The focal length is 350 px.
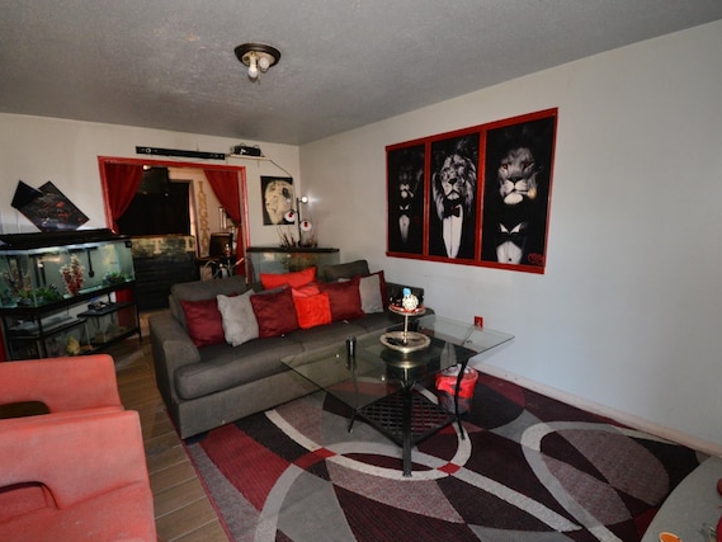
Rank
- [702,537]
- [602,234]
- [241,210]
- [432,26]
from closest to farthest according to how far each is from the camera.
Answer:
[702,537], [432,26], [602,234], [241,210]

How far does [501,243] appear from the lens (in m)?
3.10

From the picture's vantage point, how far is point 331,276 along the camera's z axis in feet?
12.8

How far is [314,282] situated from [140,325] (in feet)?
8.72

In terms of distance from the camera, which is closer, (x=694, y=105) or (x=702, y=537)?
(x=702, y=537)

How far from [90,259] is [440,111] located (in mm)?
4003

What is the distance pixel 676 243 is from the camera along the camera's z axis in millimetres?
2236

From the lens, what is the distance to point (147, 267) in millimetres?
5606

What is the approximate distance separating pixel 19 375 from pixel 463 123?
11.7 feet

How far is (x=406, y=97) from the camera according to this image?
326 cm

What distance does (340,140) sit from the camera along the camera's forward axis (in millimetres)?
4705

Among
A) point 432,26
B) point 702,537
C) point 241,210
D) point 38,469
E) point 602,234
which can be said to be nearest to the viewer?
point 38,469

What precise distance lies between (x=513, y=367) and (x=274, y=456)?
86.0 inches

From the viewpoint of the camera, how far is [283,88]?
296cm

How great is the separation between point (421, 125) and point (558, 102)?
1.34 metres

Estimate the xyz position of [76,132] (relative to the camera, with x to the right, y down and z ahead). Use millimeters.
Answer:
(-3159, -1538, 3894)

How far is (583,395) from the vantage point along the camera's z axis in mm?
2755

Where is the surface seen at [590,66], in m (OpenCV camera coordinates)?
(1.64, -1.46, 2.48)

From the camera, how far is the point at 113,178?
14.1 ft

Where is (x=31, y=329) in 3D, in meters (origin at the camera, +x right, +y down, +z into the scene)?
(-3.03, 0.54, 3.22)

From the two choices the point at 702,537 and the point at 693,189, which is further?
the point at 693,189

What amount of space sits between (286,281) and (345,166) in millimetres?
2004

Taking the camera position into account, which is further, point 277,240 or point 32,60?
point 277,240
